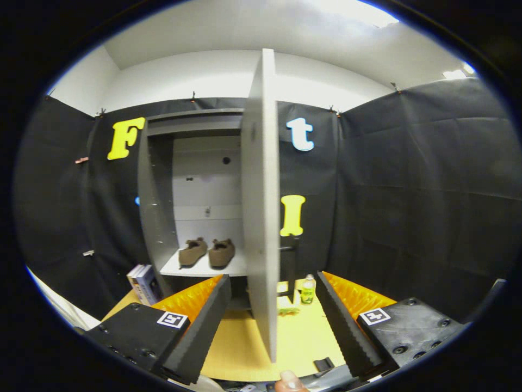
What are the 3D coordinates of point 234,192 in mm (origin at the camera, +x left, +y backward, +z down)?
(119, -810, -19)

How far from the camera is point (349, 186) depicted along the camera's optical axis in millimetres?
1100

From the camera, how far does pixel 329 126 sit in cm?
116.8

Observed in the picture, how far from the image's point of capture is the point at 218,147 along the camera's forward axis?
0.788m

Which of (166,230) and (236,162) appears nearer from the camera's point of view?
(166,230)

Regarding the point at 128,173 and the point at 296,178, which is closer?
the point at 128,173

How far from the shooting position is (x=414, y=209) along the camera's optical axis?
0.621 meters

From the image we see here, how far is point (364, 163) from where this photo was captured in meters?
0.974

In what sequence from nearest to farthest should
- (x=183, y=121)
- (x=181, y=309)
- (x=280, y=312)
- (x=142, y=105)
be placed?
(x=181, y=309), (x=183, y=121), (x=280, y=312), (x=142, y=105)

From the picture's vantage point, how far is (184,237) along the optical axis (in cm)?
78.4

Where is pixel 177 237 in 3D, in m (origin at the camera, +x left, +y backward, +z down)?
(0.408, -0.777, 0.222)

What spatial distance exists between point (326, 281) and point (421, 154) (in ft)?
2.966

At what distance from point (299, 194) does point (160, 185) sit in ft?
2.713

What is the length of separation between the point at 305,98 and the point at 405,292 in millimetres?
1609

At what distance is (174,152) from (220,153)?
8.97 inches

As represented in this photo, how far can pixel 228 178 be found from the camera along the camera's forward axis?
0.804 metres

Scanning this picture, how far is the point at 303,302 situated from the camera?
699 mm

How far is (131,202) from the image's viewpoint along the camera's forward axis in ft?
2.632

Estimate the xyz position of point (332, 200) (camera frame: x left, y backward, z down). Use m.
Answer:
(-0.509, -1.202, 0.035)

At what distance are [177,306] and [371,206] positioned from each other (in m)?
1.085

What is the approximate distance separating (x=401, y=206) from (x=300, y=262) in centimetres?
81.8

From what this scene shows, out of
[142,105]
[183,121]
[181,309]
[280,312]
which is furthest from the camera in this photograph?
[142,105]

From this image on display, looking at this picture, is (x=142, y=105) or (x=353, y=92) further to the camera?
(x=353, y=92)
